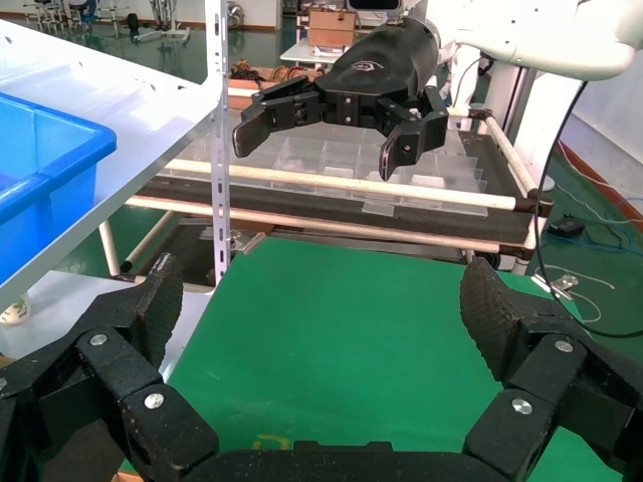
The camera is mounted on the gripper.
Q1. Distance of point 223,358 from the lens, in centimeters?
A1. 58.0 centimeters

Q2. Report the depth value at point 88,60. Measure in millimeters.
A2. 586 millimeters

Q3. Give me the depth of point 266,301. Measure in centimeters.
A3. 68.4 centimeters

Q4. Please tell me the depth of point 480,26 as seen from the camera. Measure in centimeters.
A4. 50.8 centimeters

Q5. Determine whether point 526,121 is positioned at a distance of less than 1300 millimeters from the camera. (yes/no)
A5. no

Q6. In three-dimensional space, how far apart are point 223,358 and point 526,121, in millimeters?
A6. 1550 millimeters

